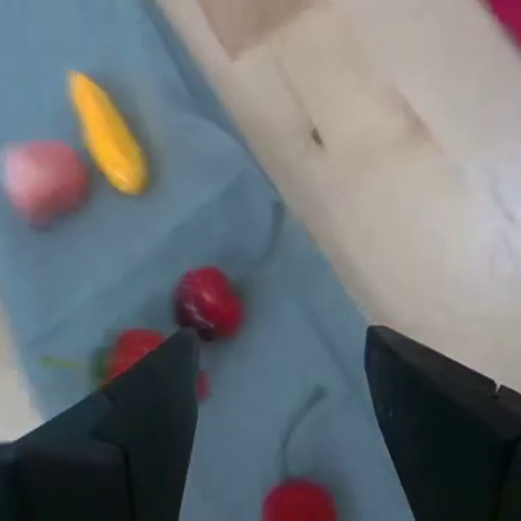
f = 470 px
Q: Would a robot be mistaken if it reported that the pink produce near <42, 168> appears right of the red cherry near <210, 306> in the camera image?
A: yes
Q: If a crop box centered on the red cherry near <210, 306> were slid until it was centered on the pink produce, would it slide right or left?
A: left
